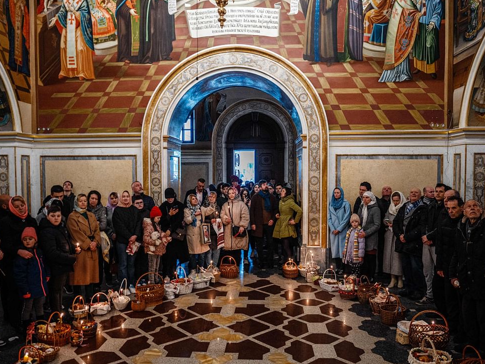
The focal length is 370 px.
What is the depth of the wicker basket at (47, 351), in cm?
398.6
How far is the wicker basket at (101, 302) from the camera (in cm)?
525.4
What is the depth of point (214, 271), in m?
6.961
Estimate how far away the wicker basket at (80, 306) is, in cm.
488.7
